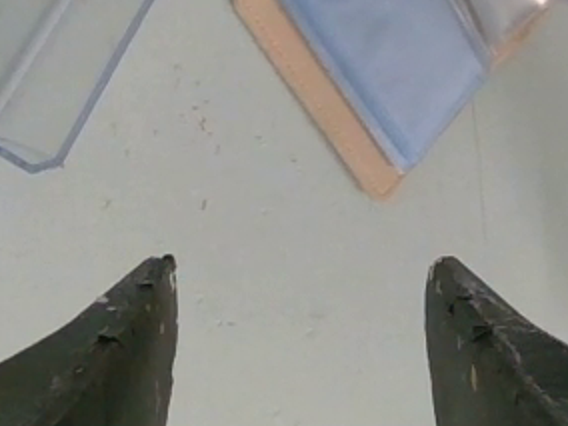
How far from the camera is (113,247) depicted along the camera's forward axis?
0.288 meters

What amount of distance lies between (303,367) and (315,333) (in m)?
0.014

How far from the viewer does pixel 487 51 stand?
36.3 centimetres

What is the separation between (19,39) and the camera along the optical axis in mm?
259

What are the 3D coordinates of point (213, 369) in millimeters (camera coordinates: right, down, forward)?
(-26, 56, 318)

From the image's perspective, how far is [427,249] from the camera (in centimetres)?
37.0

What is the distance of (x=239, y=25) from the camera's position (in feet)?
0.988

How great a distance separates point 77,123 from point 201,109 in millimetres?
45

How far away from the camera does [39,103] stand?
267 mm

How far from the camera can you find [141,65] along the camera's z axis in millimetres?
283

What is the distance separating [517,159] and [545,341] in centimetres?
29.9

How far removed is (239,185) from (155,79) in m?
0.050

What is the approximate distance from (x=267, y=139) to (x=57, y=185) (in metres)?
0.079

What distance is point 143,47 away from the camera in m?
0.283

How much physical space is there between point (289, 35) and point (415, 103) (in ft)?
0.212

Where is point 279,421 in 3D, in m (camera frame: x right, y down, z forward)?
(-0.002, 0.080, 0.339)

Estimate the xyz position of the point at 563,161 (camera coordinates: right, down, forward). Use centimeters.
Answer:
(13.5, -2.5, 41.1)

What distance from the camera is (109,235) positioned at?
0.942 feet
